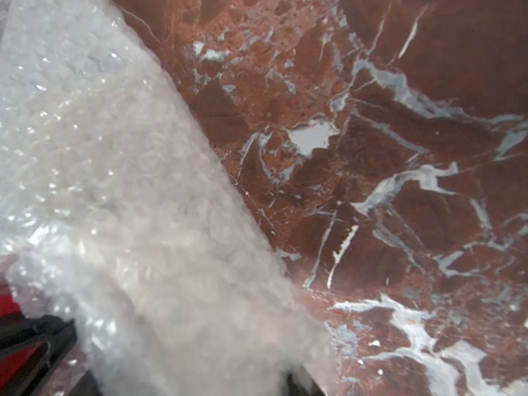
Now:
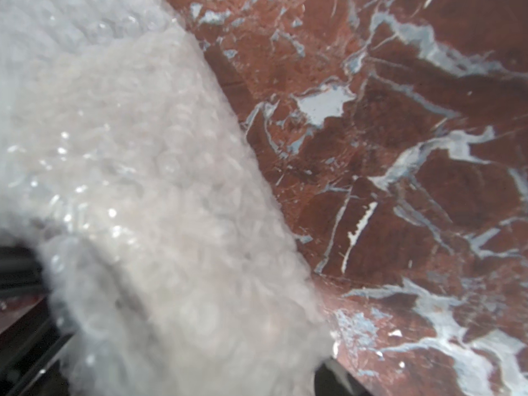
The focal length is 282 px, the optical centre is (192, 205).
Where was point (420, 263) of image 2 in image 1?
[395, 281]
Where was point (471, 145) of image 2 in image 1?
[439, 178]
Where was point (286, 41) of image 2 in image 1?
[279, 80]
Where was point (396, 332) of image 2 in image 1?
[375, 342]
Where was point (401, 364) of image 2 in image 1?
[380, 371]
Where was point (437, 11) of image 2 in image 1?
[409, 62]
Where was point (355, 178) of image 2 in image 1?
[339, 203]
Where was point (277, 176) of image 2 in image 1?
[270, 199]
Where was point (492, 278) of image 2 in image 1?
[458, 295]
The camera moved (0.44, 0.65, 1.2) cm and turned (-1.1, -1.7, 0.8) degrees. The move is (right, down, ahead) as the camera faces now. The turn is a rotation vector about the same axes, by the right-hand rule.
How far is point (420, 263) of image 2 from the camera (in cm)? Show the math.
Same point in image 1: (395, 281)
Lens distortion: small, but non-square pixels can throw off triangulation
Depth ≈ 11.8 cm
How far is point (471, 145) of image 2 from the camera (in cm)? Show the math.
Same point in image 1: (439, 178)
Lens distortion: small
Corrected for the turn = (439, 178) rotated by (1.1, 1.7, -0.8) degrees = (454, 168)
Parallax in y = 168 - 145 = 23 px
Pixels from centre = 168 - 205 = -37 px
Depth = (focal length × move down - pixels from centre × move ahead) / parallax = (282 × 0.65 - (-37) × 1.2) / 23 = (183.3 - (-44.4)) / 23 = 227.7 / 23 = 9.9 cm
